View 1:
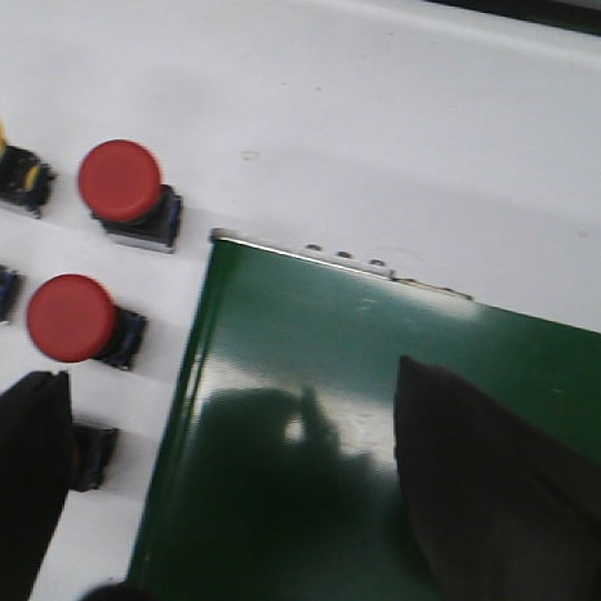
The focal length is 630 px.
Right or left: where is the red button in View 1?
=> left
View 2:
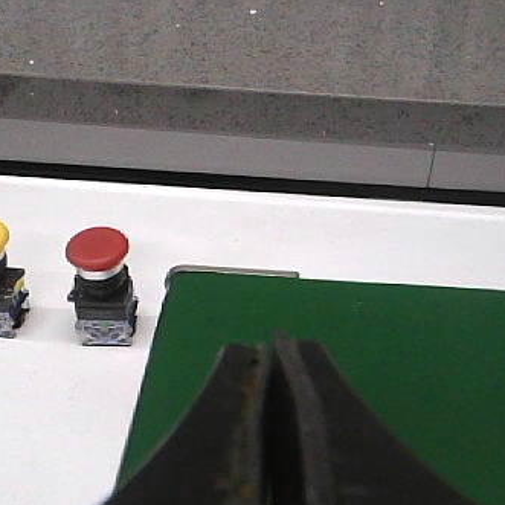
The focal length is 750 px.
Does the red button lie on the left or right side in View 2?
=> left
